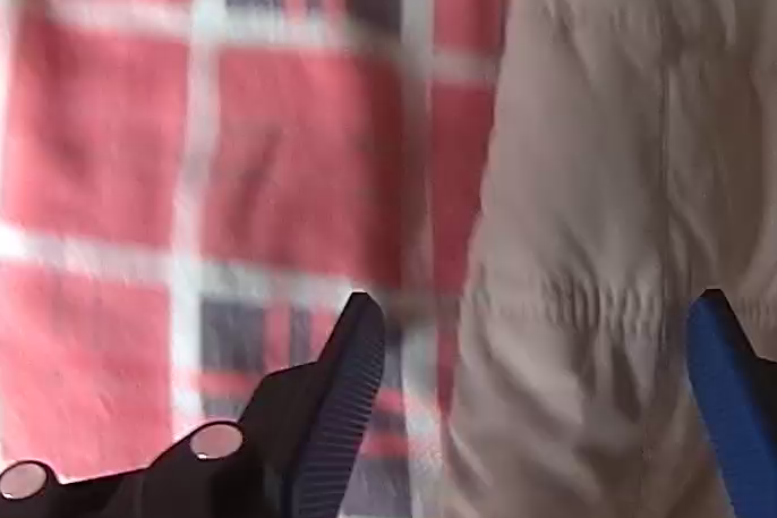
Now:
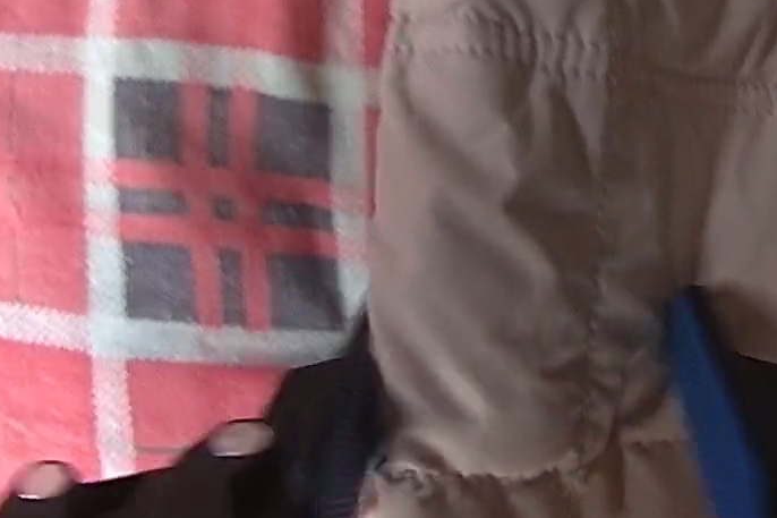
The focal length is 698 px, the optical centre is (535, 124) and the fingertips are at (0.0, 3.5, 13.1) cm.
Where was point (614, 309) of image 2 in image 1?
[651, 512]
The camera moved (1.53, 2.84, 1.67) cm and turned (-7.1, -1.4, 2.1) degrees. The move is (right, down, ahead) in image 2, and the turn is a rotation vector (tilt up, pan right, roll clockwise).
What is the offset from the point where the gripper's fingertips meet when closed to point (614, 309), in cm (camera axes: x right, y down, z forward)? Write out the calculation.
Match in image 1: (651, 512)
Lens distortion: too large to triangulate
Estimated depth ~ 11.2 cm
Right of the camera = (x - centre x) * depth / focal length = (614 - 535) * 11.2 / 698 = 1.3 cm
Down from the camera = (y - centre y) * depth / focal length = (309 - 124) * 11.2 / 698 = 3.0 cm
From the fingertips = (right, down, depth) - fingertips = (1.3, 3.0, 11.2) - (0.0, 3.5, 13.1) = (1.3, -0.5, -1.9) cm
Between the fingers? yes
